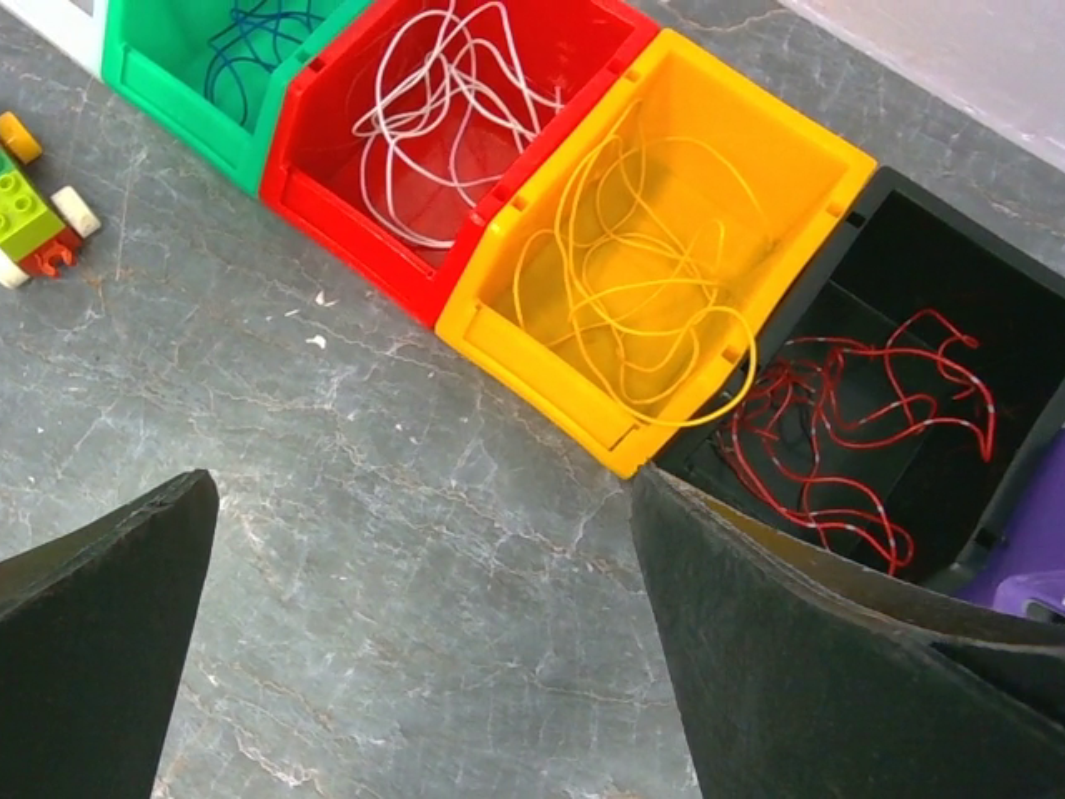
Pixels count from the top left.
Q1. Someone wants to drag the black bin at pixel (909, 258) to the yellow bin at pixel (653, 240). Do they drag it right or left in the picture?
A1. left

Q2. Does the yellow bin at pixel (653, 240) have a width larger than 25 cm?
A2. no

